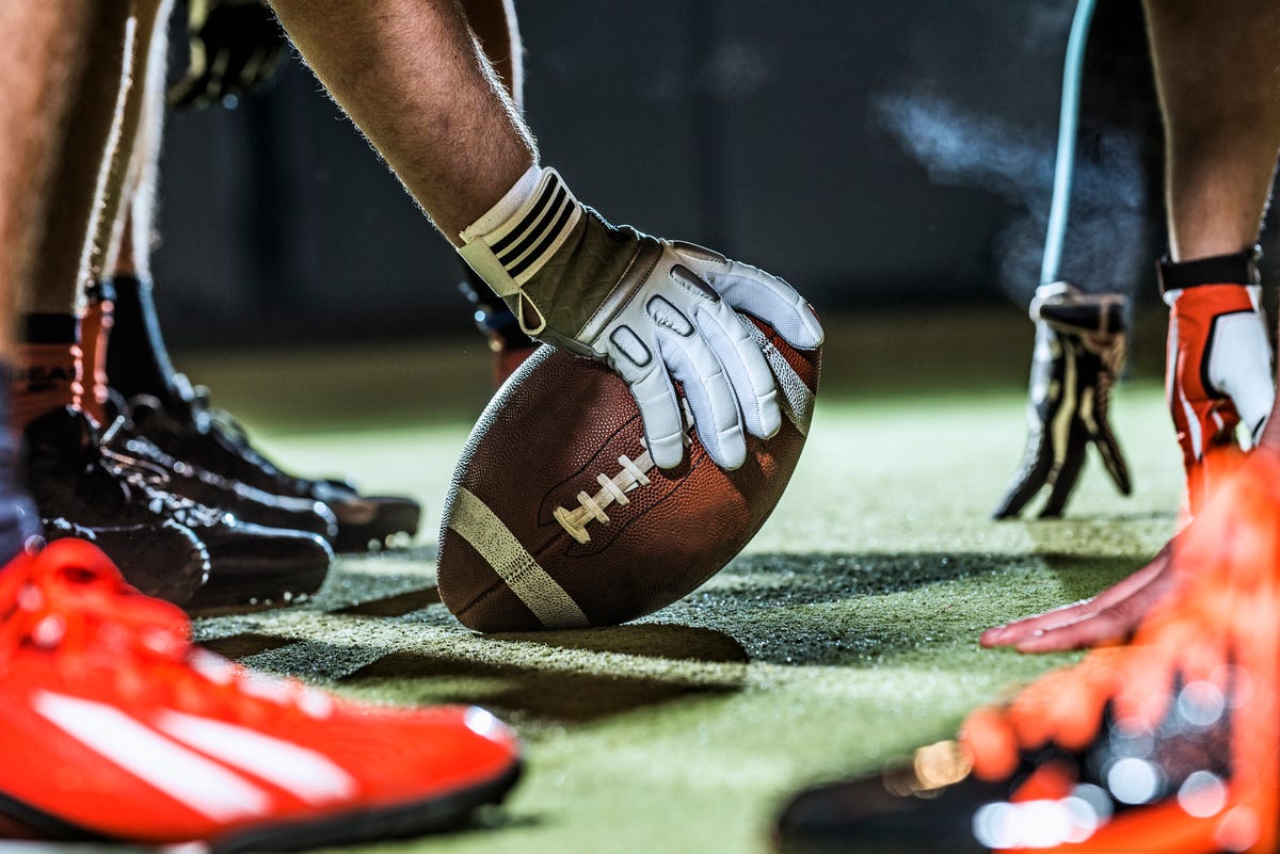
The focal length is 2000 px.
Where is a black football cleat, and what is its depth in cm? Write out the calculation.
Location: (146, 506)
Opposite edges: (26, 450), (309, 593)
Apparent size = sqrt((309 - 26)^2 + (593 - 450)^2) = 317 px
Real size: about 21.7 cm
Distance from the camera = focal length * real size / apparent size = 2000 * 21.7 / 317 = 136.9 cm
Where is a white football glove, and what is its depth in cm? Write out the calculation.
Location: (641, 312)
Opposite edges: (488, 212), (780, 412)
Apparent size = sqrt((780 - 488)^2 + (412 - 212)^2) = 354 px
Real size: about 20.5 cm
Distance from the camera = focal length * real size / apparent size = 2000 * 20.5 / 354 = 115.8 cm
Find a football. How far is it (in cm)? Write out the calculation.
Location: (600, 499)
Opposite edges: (437, 560), (811, 415)
Apparent size = sqrt((811 - 437)^2 + (560 - 415)^2) = 401 px
Real size: about 23.8 cm
Distance from the camera = focal length * real size / apparent size = 2000 * 23.8 / 401 = 118.7 cm
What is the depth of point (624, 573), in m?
1.190
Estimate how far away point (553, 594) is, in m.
1.198
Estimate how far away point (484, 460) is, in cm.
121.2
